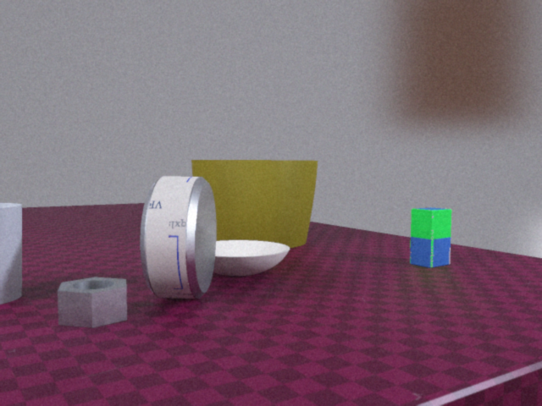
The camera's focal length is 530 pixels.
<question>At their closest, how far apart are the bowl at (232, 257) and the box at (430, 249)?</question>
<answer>0.119 m</answer>
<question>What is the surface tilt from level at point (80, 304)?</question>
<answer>90 degrees</answer>
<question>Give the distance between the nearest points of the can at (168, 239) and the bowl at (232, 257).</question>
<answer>0.011 m</answer>
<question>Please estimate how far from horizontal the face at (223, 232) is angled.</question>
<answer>80 degrees</answer>
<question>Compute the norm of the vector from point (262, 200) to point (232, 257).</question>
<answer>0.153 m</answer>
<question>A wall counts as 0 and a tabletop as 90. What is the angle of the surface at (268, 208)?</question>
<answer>8 degrees</answer>
